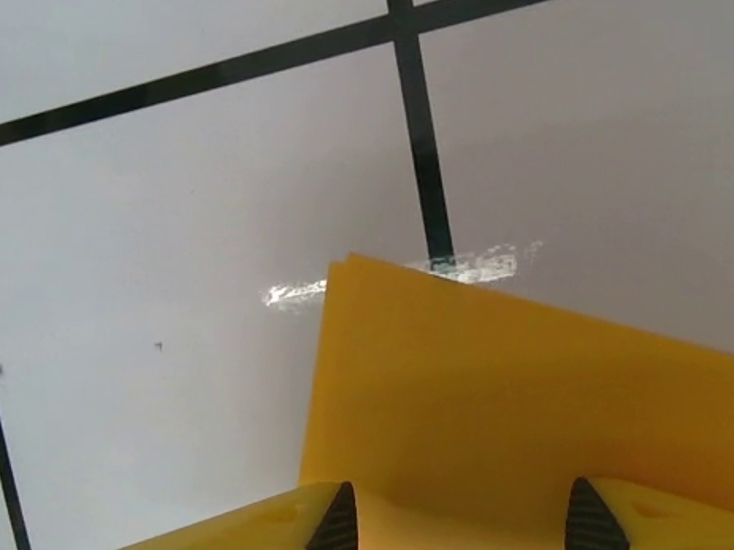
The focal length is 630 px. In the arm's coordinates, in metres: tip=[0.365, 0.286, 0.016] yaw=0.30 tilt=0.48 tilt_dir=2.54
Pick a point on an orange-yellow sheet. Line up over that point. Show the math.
Orange-yellow sheet: at (579, 401)
Going straight down, the gripper lands at: (473, 498)
Error right in the image ≈ 0.015 m
Error up in the image ≈ 0.016 m
Image right, in the arm's axes = (cos(yaw), sin(yaw)) = (cos(0.30), sin(0.30)) = (0.955, 0.296)
Image up, in the arm's axes = (-sin(yaw), cos(yaw)) = (-0.296, 0.955)
Move = error right × image right + error up × image up = 0.015 × (0.955, 0.296) + 0.016 × (-0.296, 0.955) = (0.010, 0.020) m
New position = tip + move = (0.365, 0.286) + (0.010, 0.020) = (0.375, 0.306) m
Length of the move = √(0.010² + 0.020²) = 0.022 m
Lined up before the move (within 0.02 m)? 0.022 ≥ 0.02, so no
